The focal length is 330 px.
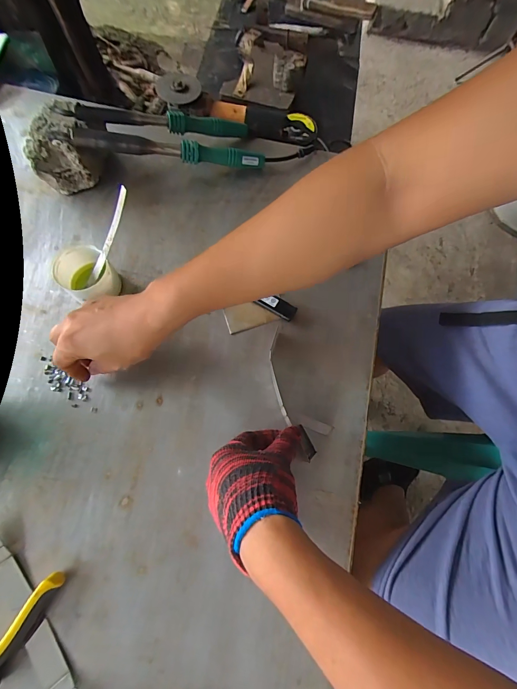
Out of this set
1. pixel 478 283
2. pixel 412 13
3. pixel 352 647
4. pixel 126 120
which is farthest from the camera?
pixel 412 13

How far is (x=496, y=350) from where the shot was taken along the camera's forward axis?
47.6 cm

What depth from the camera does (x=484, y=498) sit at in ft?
1.27

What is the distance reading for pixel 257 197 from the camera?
50.6cm

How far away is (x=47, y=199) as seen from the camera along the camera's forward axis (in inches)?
19.34

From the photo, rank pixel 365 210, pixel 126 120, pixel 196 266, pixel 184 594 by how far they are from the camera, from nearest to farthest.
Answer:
pixel 365 210 < pixel 196 266 < pixel 184 594 < pixel 126 120

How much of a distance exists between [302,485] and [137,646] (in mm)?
225

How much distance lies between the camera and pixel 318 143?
746 millimetres

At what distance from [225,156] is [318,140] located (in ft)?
1.19

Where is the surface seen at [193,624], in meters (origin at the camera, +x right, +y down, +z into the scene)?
(-0.066, 0.286, 0.332)

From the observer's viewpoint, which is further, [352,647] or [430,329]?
[430,329]

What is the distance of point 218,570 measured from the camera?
346 millimetres

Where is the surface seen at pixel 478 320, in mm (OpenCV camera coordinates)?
(344, -38, 510)

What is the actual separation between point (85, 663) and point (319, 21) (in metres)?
1.40

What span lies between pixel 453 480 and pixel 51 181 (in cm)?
73.7

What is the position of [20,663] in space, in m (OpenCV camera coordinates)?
(-0.235, 0.314, 0.321)

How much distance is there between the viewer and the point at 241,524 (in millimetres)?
249

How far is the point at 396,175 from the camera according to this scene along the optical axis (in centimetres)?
25.3

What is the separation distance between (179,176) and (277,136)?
13.66 inches

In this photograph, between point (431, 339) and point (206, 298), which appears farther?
point (431, 339)

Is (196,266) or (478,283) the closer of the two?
(196,266)

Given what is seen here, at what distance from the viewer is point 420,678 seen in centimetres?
17.7

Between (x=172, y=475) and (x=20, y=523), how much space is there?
168mm
